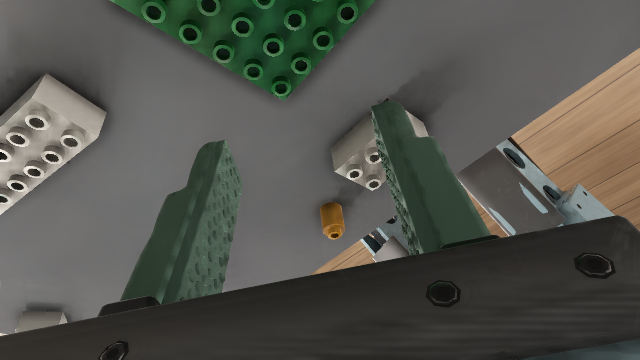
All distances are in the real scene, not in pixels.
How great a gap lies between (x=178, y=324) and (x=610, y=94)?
4.952 feet

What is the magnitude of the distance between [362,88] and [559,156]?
1466 mm

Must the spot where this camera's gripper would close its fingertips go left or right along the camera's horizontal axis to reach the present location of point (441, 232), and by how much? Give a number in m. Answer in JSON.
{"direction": "right", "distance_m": 0.031}

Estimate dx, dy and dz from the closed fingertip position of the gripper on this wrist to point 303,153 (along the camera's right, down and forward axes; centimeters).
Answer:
(-0.4, -0.4, 10.1)

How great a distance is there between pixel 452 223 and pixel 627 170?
183.8cm

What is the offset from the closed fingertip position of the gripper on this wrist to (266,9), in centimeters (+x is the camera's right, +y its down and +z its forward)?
(-1.7, -6.0, 2.4)

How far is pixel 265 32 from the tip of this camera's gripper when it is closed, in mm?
65

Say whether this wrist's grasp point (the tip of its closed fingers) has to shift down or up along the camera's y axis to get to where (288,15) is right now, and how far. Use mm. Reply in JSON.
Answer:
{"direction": "up", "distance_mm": 57}

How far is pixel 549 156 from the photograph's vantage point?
56.50 inches

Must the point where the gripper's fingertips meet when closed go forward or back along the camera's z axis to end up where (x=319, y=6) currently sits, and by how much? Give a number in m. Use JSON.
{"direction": "forward", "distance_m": 0.026}

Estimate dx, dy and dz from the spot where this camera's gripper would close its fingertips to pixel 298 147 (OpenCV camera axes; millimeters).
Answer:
(-7, -7, 96)

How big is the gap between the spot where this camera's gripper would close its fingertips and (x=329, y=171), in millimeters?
116

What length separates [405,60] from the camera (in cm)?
21.0

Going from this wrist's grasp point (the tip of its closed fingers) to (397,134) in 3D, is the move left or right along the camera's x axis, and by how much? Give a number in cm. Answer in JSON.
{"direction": "right", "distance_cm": 2.9}

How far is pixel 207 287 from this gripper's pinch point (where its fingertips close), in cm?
6.5

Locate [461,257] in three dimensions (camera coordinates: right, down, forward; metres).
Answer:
(0.022, 0.012, 0.063)

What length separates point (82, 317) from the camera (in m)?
0.385

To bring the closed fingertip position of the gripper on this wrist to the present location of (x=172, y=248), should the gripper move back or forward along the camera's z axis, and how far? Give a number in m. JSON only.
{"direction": "back", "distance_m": 0.050}

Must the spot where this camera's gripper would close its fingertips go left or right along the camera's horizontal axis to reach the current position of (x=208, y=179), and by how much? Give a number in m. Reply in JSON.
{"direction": "left", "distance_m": 0.028}

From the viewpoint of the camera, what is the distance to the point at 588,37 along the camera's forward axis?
0.211 meters
